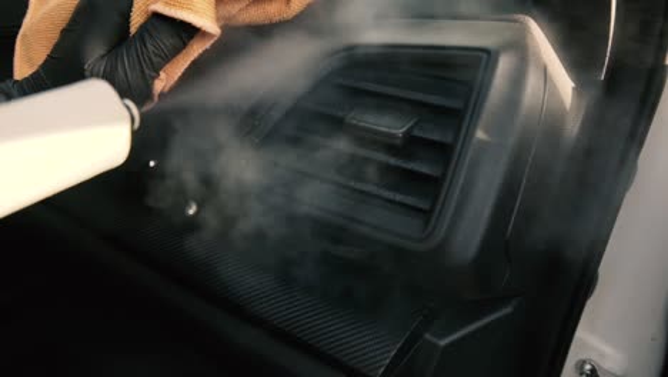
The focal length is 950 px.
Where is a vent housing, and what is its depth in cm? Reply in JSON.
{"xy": [377, 139], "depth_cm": 51.1}
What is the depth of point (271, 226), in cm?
55.4
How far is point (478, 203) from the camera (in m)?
0.467
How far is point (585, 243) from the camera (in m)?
0.518
